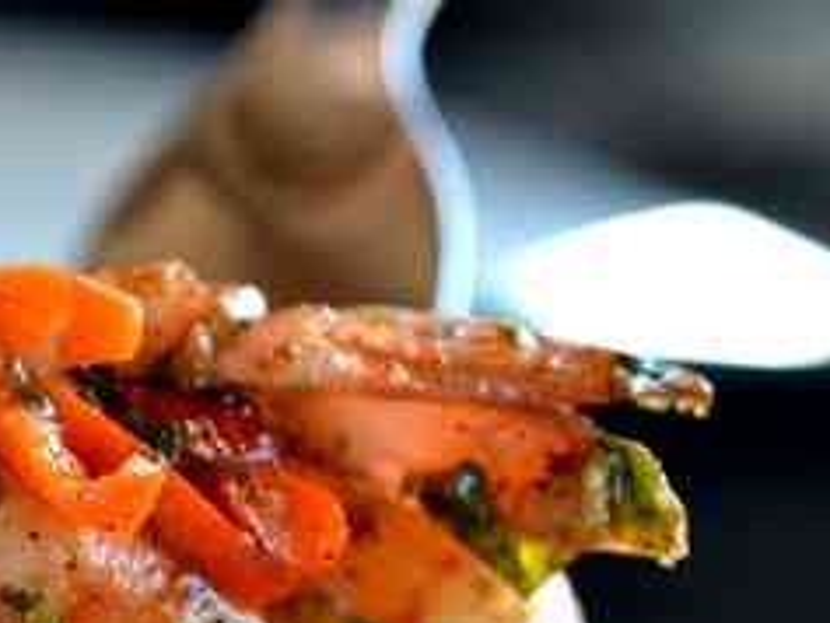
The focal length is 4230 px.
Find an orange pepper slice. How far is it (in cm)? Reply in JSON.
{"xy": [211, 523], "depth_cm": 22.1}
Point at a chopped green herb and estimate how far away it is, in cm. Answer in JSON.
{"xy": [488, 530], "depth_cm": 22.9}
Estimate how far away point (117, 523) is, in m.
0.217
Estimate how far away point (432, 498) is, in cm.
22.9
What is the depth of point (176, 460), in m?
0.222
